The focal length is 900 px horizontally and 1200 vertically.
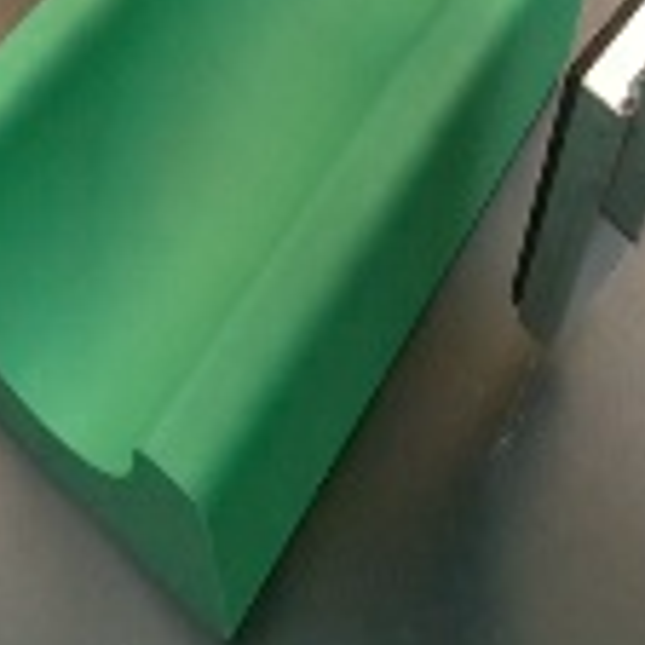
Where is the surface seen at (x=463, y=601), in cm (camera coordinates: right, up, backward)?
(1.9, -2.9, -12.8)

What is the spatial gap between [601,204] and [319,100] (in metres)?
0.05

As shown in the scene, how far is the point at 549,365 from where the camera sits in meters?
0.14

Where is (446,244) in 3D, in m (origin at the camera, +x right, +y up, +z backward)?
(0.019, 0.009, -0.138)

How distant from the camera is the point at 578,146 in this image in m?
0.11

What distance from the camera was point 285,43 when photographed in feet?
0.48

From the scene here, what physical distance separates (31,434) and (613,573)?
0.274 feet

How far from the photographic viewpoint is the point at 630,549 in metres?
0.13

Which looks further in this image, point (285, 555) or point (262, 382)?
point (285, 555)

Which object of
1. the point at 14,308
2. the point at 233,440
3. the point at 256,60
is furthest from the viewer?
the point at 256,60

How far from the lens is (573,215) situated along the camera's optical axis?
11.9 centimetres

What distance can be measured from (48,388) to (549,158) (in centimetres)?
7.1

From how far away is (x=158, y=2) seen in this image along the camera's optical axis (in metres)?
0.14

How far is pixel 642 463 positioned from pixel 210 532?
0.226ft

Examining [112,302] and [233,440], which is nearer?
[233,440]

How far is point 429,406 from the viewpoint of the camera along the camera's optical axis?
0.14 metres

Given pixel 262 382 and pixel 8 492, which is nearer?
pixel 262 382

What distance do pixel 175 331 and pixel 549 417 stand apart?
57 mm

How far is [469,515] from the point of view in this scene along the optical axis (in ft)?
0.43

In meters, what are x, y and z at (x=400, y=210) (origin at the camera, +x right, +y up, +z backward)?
(0.010, 0.011, -0.115)

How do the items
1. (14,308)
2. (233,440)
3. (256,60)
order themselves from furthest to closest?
(256,60) → (14,308) → (233,440)

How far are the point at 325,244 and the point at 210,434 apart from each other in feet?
0.07

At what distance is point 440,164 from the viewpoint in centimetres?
12.2
